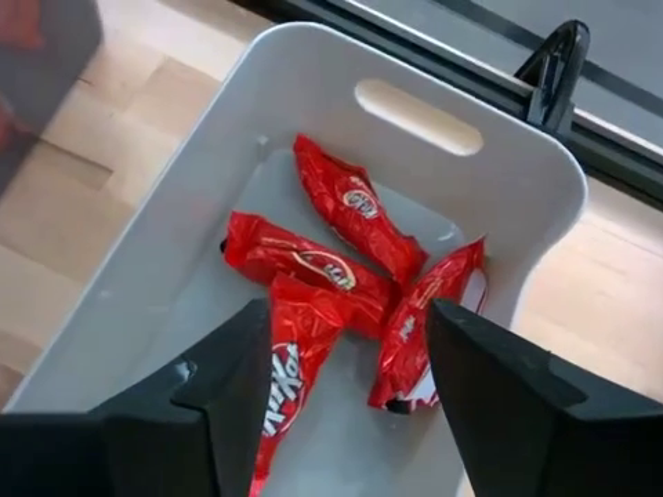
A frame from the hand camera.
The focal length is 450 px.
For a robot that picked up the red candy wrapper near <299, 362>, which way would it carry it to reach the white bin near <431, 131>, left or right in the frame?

Right.

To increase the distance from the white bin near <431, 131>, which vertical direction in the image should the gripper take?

Down.

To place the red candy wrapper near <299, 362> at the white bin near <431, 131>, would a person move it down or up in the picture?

Up.

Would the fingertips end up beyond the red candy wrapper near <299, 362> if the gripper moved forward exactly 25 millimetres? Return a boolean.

False

